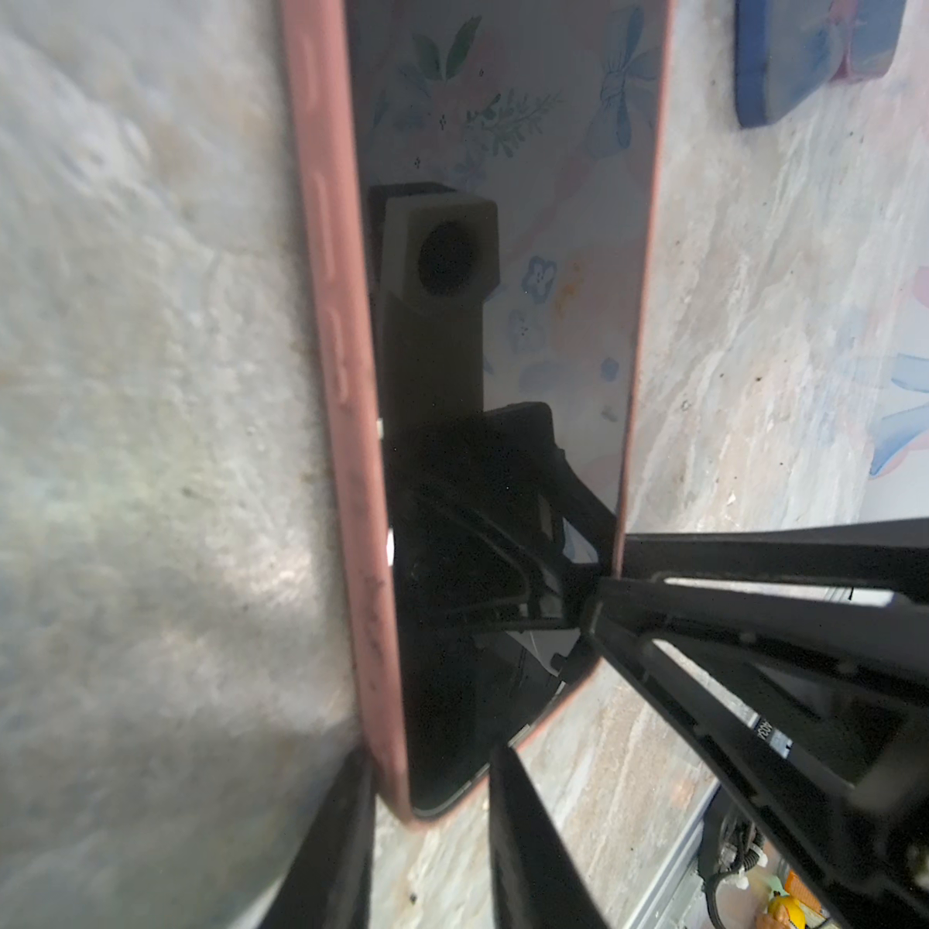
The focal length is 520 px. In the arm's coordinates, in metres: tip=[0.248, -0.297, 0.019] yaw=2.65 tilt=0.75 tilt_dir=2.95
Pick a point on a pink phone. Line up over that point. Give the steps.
Pink phone: at (478, 118)
Going straight down, the gripper lands at: (424, 775)
Gap right in the picture ~ 0.009 m
Gap up in the picture ~ 0.100 m
Picture right, in the arm's axes = (cos(yaw), sin(yaw)) = (cos(2.65), sin(2.65)) = (-0.882, 0.472)
Picture up, in the arm's axes = (-sin(yaw), cos(yaw)) = (-0.472, -0.882)
Move = gap right * picture right + gap up * picture up = 0.009 * (-0.882, 0.472) + 0.100 * (-0.472, -0.882) = (-0.055, -0.084) m
Target = tip + move = (0.248, -0.297) + (-0.055, -0.084) = (0.193, -0.381) m
Length of the move = sqrt((-0.055)**2 + (-0.084)**2) = 0.100 m
Lined up to begin with (within 0.02 m)? 0.100 >= 0.02, so no
